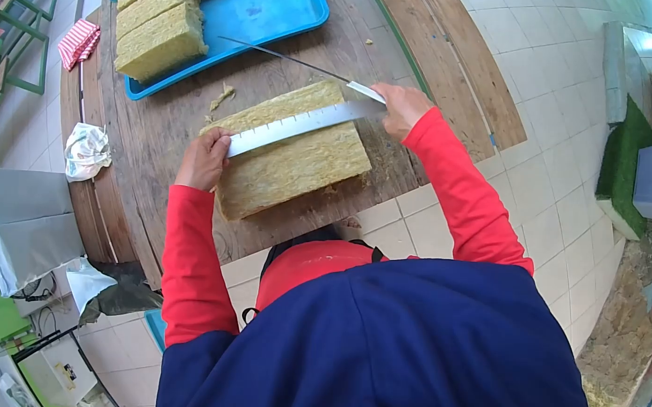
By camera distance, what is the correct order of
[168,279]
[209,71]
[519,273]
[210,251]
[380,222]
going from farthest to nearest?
[380,222]
[209,71]
[210,251]
[168,279]
[519,273]

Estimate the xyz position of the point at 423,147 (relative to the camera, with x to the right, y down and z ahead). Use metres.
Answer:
(0.115, -0.067, 0.322)

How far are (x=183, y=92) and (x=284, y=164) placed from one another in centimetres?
27.1

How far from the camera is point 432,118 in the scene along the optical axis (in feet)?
1.046

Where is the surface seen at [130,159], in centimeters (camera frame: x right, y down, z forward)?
(-38.9, -8.5, 46.7)

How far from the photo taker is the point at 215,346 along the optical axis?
27.6 cm

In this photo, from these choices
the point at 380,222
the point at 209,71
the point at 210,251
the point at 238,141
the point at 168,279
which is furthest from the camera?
the point at 380,222

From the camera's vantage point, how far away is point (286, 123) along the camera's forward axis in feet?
1.272

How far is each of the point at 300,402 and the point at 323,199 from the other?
34.0cm

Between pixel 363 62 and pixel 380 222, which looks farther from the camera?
pixel 380 222

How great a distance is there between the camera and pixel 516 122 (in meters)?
0.778

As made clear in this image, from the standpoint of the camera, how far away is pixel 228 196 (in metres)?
0.401

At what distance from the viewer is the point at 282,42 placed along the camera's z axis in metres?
0.467

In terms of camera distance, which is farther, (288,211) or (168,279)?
(288,211)

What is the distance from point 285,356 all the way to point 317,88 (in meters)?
0.353

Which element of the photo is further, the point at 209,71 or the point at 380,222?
the point at 380,222

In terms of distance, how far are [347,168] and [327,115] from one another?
0.081 metres

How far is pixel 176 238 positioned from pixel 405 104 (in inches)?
12.56

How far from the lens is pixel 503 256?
28.9cm

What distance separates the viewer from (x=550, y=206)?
49.58 inches

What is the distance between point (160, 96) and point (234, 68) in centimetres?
16.2

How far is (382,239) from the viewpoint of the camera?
1.235 meters

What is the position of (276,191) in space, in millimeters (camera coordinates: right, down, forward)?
(-71, -18, 407)
